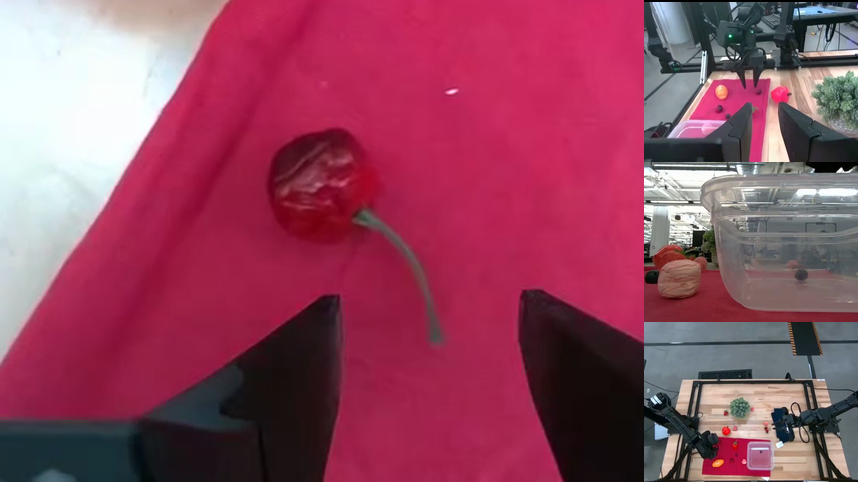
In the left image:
1. How much does the wrist need to advance for the fingertips to be even with the dark red cherry at pixel (322, 185) in cm? A rough figure will do.
That'd be 1 centimeter.
2. Is the dark red cherry at pixel (322, 185) to your left, gripper-wise? Answer yes or no.
yes
